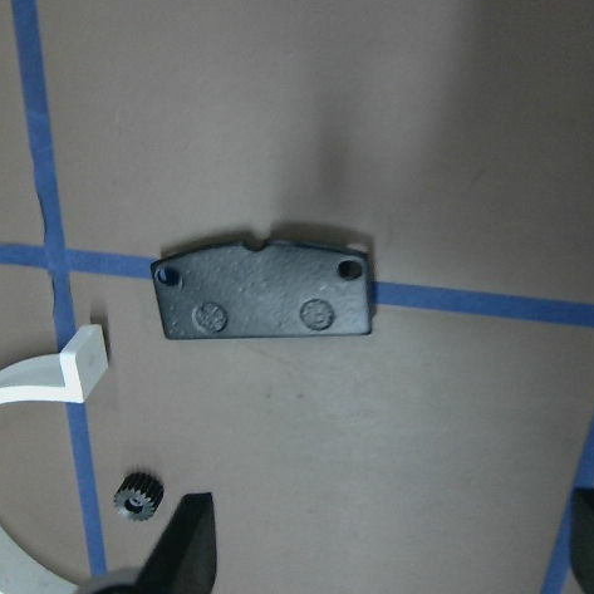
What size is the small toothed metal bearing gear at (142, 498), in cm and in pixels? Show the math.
True size ≈ 2.0 cm
Endpoints: (120, 487), (157, 506)
Apparent size = √((157 - 120)² + (506 - 487)²) = 42 px
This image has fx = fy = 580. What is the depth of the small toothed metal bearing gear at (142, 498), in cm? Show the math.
Distance = focal length × true size / apparent size = 580 × 2.0 / 42 = 27.6 cm
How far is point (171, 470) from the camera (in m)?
0.286
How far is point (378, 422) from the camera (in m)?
0.261
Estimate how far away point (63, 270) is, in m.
0.248
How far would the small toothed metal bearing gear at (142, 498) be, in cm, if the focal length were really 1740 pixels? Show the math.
Distance = focal length × true size / apparent size = 1740 × 2.0 / 42 = 82.9 cm
